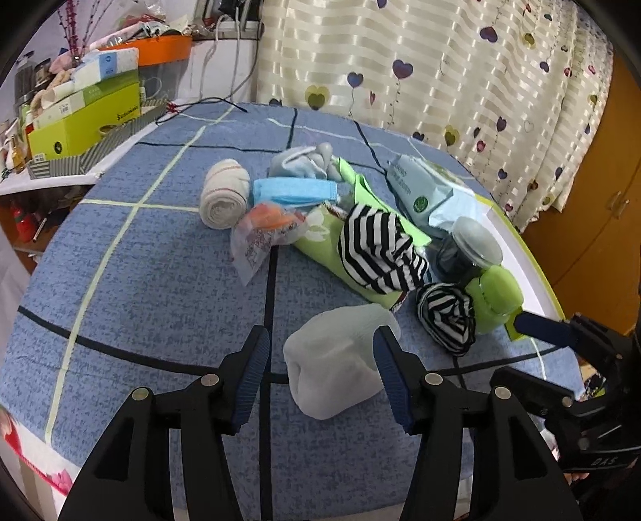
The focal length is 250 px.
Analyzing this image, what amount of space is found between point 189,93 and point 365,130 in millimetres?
558

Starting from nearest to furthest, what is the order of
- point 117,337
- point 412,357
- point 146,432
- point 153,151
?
1. point 146,432
2. point 412,357
3. point 117,337
4. point 153,151

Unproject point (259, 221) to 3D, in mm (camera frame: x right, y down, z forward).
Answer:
(-48, -38, 191)

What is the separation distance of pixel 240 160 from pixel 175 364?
276 millimetres

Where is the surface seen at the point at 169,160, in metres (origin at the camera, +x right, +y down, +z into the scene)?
(-0.212, -0.154, 0.280)

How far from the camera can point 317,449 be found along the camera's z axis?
123 mm

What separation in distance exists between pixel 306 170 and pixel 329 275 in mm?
107

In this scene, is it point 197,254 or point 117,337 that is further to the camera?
point 197,254

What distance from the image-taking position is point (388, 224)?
171mm

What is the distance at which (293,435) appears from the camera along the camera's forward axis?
0.414 ft

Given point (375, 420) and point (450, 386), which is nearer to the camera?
point (450, 386)

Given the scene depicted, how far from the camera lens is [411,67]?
508 millimetres

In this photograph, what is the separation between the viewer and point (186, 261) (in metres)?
0.189

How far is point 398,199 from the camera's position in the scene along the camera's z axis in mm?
341

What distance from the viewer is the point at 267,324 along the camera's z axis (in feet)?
0.568

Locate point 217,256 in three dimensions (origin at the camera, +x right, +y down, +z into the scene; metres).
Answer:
(-0.087, -0.011, 0.201)

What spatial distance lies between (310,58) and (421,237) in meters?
0.581

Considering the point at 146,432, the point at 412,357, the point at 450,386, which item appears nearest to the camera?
the point at 146,432

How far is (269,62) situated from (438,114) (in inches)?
21.10

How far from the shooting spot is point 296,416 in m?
0.135

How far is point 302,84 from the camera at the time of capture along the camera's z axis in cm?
52.3

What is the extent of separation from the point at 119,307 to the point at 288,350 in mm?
140

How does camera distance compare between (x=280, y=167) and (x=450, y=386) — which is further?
(x=280, y=167)
